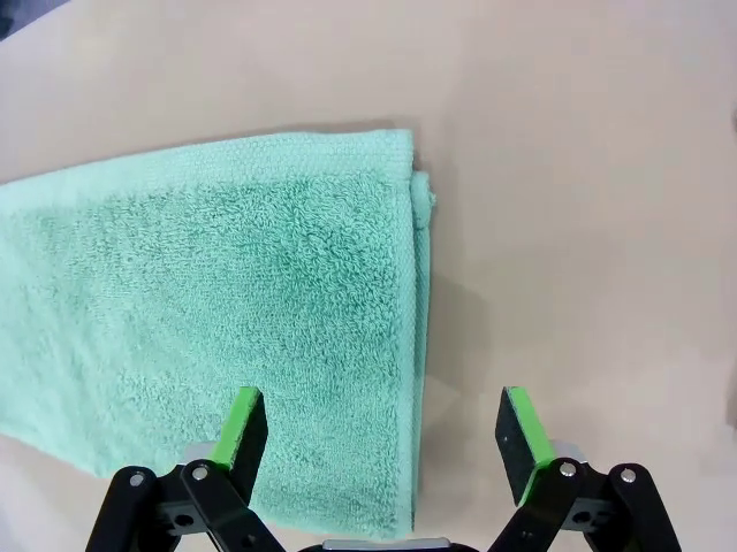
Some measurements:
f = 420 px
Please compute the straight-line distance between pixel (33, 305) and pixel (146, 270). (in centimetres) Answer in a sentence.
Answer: From pixel (33, 305) to pixel (146, 270) it is 10.1 cm.
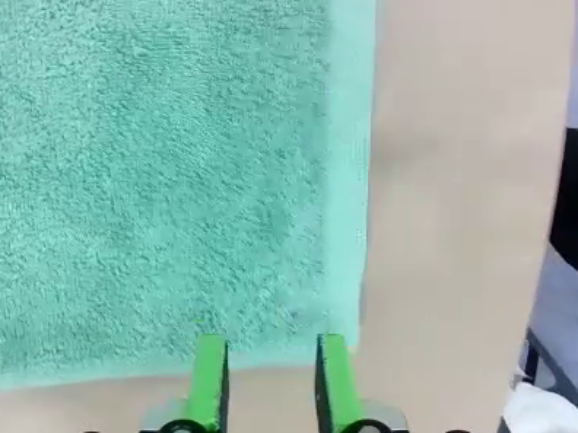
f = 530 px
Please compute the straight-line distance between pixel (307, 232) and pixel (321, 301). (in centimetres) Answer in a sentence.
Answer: From pixel (307, 232) to pixel (321, 301) it is 3.1 cm.
